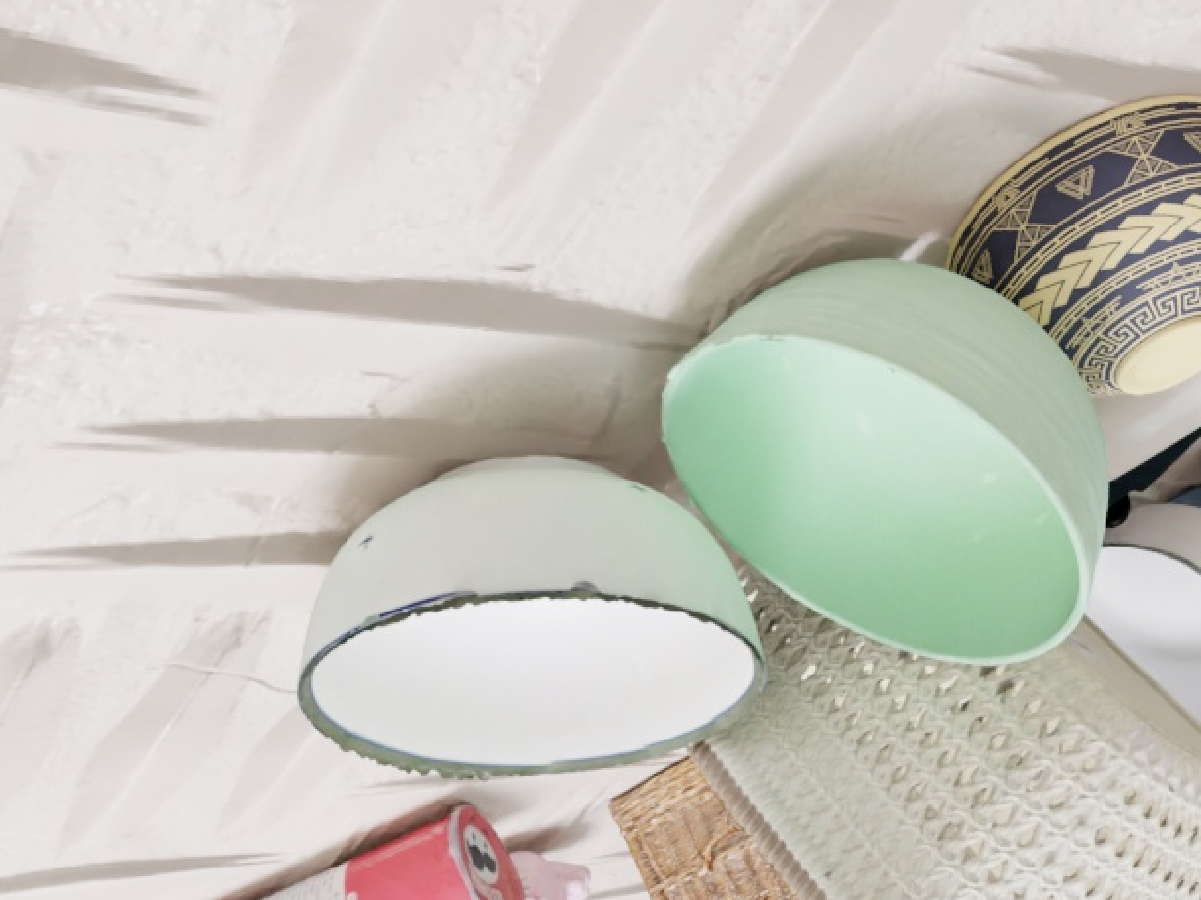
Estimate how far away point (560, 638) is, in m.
0.58
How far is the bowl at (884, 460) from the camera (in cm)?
58.2
